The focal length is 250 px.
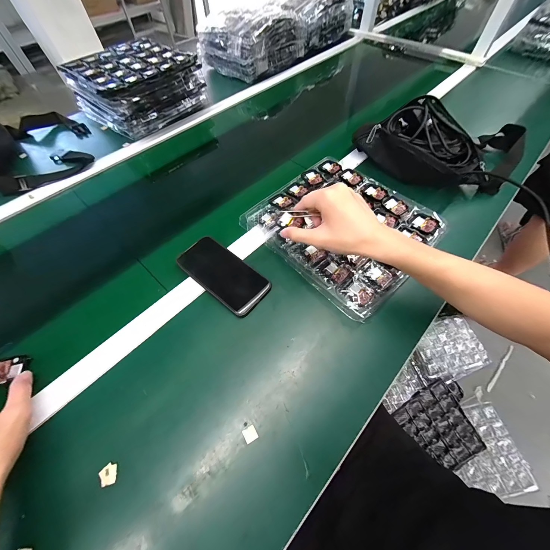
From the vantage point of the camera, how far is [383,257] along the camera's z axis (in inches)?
12.86

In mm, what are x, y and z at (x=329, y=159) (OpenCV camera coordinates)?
(120, -254, 540)

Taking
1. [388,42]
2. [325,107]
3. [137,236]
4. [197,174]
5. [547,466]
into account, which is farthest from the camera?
[197,174]

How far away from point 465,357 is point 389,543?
85.3 centimetres

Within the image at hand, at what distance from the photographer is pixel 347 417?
313 millimetres

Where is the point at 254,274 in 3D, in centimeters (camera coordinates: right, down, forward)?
(-3.4, -0.1, 41.3)

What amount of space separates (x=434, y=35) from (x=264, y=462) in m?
2.29

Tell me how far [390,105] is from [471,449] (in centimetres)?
141.5

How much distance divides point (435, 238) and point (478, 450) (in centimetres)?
85.7

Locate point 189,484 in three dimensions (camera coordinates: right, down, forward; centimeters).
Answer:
(-9.7, 23.8, 28.0)

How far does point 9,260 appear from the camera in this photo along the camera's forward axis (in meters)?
0.88

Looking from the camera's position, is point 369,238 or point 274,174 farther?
point 274,174

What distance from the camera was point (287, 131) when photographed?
1.26m

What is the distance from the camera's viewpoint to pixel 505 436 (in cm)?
86.1

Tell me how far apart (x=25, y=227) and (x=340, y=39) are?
1.43m

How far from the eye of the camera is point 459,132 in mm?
477

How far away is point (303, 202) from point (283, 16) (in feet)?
2.65

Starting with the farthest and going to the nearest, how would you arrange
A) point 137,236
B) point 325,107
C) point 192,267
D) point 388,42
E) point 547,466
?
point 137,236, point 325,107, point 388,42, point 547,466, point 192,267

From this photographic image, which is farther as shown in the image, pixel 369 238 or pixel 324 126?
pixel 324 126

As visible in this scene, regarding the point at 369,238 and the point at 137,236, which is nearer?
the point at 369,238

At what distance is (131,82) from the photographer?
1.918 feet

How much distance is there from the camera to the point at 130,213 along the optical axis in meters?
1.24

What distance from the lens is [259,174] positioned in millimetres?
1477
